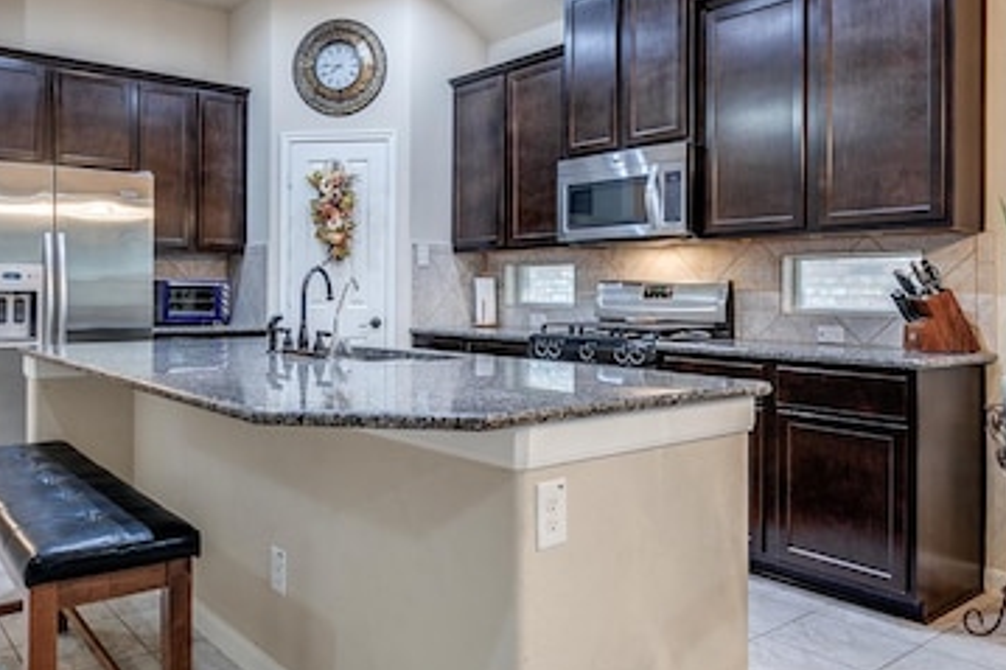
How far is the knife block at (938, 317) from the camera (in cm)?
321.7
